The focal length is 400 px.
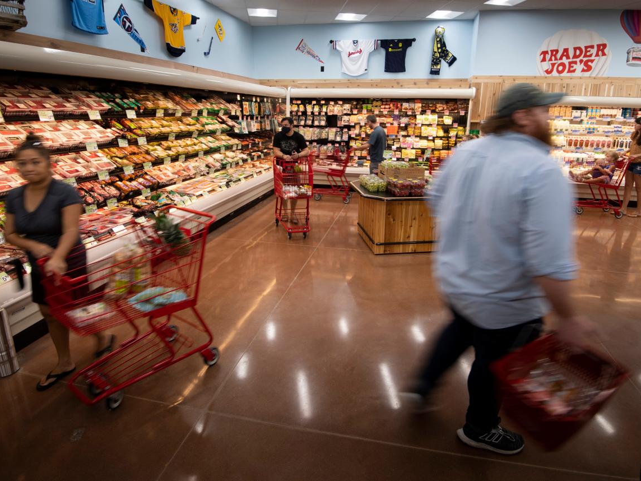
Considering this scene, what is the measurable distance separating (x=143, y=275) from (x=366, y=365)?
175cm

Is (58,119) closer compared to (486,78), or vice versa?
(58,119)

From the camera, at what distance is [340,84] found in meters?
10.8

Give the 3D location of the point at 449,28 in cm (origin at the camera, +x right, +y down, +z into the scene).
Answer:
(342, -566, 1066)

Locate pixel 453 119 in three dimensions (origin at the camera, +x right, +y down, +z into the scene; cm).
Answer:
(334, -303, 1004)

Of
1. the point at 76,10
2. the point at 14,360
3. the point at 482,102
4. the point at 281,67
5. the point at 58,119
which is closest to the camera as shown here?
the point at 14,360

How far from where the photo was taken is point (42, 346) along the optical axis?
128 inches

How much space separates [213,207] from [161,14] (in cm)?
415

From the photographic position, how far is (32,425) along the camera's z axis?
2413 millimetres

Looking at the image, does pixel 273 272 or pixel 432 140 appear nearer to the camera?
pixel 273 272

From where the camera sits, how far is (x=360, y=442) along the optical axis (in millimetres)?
2359

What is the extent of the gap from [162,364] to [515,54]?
35.7ft

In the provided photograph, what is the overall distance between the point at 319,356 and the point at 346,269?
190cm

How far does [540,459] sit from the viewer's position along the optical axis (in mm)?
2261

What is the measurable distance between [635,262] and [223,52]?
9591 mm

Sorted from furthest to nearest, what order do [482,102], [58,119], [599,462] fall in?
[482,102]
[58,119]
[599,462]

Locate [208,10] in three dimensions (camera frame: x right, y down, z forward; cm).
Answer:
(-260, -533, 914)

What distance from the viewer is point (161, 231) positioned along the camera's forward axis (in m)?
2.62

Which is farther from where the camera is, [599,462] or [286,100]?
[286,100]

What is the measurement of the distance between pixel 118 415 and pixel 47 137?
305 centimetres

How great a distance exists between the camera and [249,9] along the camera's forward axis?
9.78m

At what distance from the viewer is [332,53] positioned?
11.3 meters

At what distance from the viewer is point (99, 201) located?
174 inches
